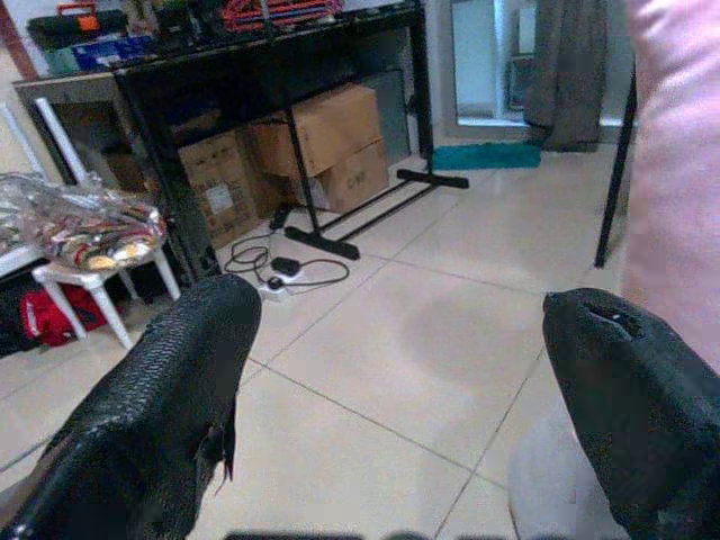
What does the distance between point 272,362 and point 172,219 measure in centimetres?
48.9

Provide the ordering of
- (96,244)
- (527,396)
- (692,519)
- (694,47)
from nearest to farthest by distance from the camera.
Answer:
(692,519) → (694,47) → (527,396) → (96,244)

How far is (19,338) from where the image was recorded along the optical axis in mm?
1291

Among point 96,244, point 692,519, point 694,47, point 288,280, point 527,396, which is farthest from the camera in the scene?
point 288,280

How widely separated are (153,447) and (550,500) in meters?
0.690

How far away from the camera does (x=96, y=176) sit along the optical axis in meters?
1.108

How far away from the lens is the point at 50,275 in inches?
46.65

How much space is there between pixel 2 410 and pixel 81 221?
1.659 ft

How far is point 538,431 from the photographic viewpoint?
682 millimetres

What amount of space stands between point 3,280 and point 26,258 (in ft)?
0.278

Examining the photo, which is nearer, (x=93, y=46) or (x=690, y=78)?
(x=690, y=78)

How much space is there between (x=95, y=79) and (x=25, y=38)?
0.506 m

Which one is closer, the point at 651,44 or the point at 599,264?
the point at 651,44

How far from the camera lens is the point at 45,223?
43.96 inches

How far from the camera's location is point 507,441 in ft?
2.808

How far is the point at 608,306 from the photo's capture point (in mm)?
82

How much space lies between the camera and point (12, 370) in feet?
4.087

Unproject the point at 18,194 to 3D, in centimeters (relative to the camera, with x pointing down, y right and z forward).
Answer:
(-19.3, -90.0, 118.0)

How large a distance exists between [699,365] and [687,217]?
0.917ft

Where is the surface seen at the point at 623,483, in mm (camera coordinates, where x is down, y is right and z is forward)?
(35, 42, 75)

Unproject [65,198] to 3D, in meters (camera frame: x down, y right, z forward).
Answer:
(-0.162, -0.696, 1.055)

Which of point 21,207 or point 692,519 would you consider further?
point 21,207

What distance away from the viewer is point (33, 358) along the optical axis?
1276mm
